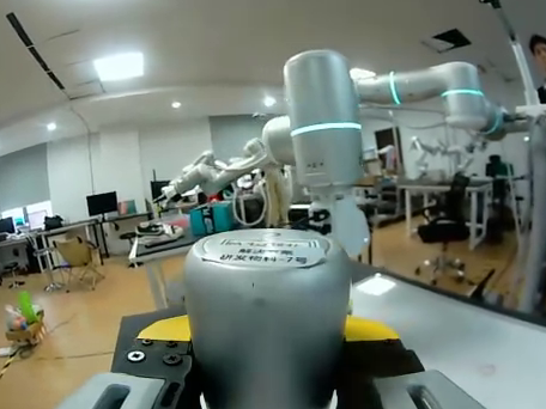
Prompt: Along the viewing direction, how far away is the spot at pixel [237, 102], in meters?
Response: 4.424 m

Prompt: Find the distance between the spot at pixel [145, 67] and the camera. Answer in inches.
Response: 100.7 in

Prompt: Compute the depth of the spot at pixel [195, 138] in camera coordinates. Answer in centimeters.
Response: 475.0 cm

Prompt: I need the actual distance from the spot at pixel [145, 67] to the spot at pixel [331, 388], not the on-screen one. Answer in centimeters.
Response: 346.8 cm

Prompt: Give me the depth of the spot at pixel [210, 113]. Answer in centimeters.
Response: 477.3 cm

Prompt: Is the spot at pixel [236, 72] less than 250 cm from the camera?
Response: no

